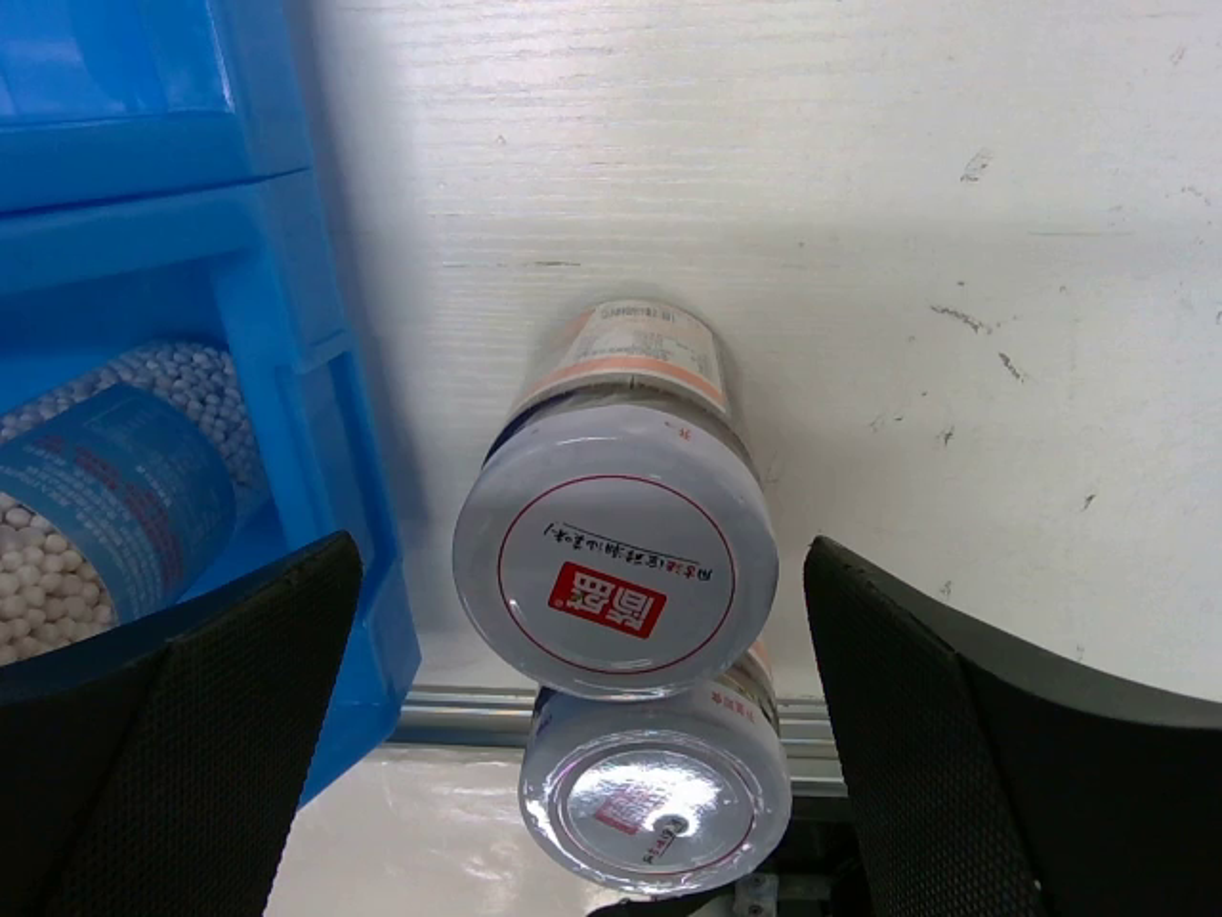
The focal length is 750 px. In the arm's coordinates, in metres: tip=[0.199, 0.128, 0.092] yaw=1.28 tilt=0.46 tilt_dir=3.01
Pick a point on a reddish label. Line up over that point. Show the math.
Reddish label: pixel (587, 593)
Going straight down, the gripper lands at: (580, 553)
Error right in the image ≈ 0.003 m
Error up in the image ≈ -0.002 m
Image right, in the arm's axes = (cos(yaw), sin(yaw)) = (cos(1.28), sin(1.28)) = (0.287, 0.958)
Image up, in the arm's axes = (-sin(yaw), cos(yaw)) = (-0.958, 0.287)
Move = error right × image right + error up × image up = 0.003 × (0.287, 0.958) + (-0.002) × (-0.958, 0.287) = (0.003, 0.002) m
Target = tip + move = (0.199, 0.128) + (0.003, 0.002) = (0.202, 0.130) m
Distance to move = √(0.003² + 0.002²) = 0.004 m
Already lined up (within 0.02 m)? 0.004 < 0.02, so yes
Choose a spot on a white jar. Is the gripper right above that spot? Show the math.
White jar: pixel (617, 549)
Going straight down, the gripper lands at: (580, 553)
Error right in the image ≈ 0.008 m
Error up in the image ≈ 0.008 m
Image right, in the arm's axes = (cos(yaw), sin(yaw)) = (cos(1.28), sin(1.28)) = (0.287, 0.958)
Image up, in the arm's axes = (-sin(yaw), cos(yaw)) = (-0.958, 0.287)
Move = error right × image right + error up × image up = 0.008 × (0.287, 0.958) + 0.008 × (-0.958, 0.287) = (-0.005, 0.010) m
Target = tip + move = (0.199, 0.128) + (-0.005, 0.010) = (0.194, 0.138) m
Distance to move = √((-0.005)² + 0.010²) = 0.011 m
Lined up (within 0.02 m)? 0.011 < 0.02, so yes
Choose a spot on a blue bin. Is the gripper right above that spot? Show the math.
Blue bin: pixel (222, 266)
Going straight down, the gripper lands at: (580, 553)
Error right in the image ≈ -0.078 m
Error up in the image ≈ 0.051 m
Image right, in the arm's axes = (cos(yaw), sin(yaw)) = (cos(1.28), sin(1.28)) = (0.287, 0.958)
Image up, in the arm's axes = (-sin(yaw), cos(yaw)) = (-0.958, 0.287)
Move = error right × image right + error up × image up = -0.078 × (0.287, 0.958) + 0.051 × (-0.958, 0.287) = (-0.071, -0.060) m
Target = tip + move = (0.199, 0.128) + (-0.071, -0.060) = (0.128, 0.068) m
Distance to move = √((-0.071)² + (-0.060)²) = 0.093 m
Lined up (within 0.02 m)? 0.093 ≥ 0.02, so no
